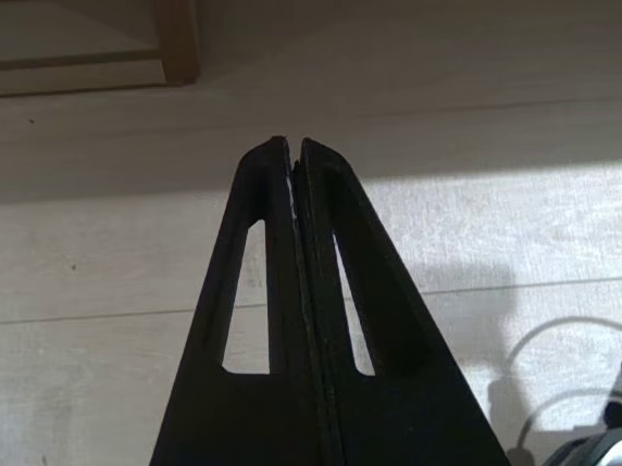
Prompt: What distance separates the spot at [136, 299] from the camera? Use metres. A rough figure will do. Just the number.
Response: 0.69

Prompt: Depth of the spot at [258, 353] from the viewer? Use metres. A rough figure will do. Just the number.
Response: 0.68

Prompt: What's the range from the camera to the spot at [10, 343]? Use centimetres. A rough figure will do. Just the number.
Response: 67

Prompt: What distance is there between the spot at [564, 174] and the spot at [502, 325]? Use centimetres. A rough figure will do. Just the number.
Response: 18

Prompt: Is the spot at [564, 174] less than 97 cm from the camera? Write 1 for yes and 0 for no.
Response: 1

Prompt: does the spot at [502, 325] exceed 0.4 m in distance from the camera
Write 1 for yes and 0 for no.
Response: 1

